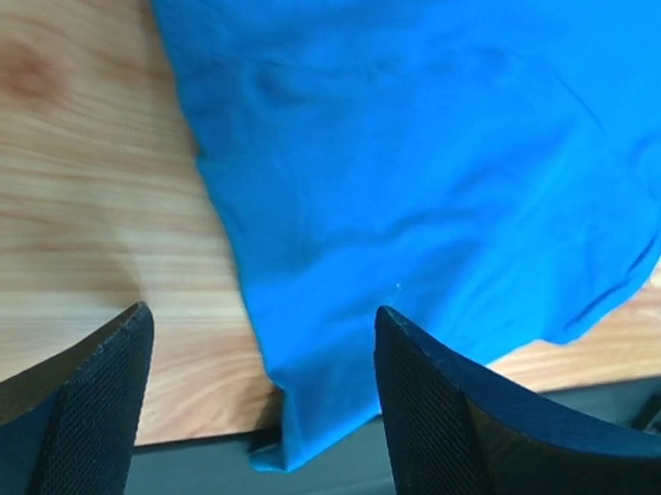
Test item: indicate whether the blue cloth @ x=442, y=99 is located left or right of the gripper.
Right
The blue cloth — how far ahead of the fingertips along the approach axis?
About 5.1 cm
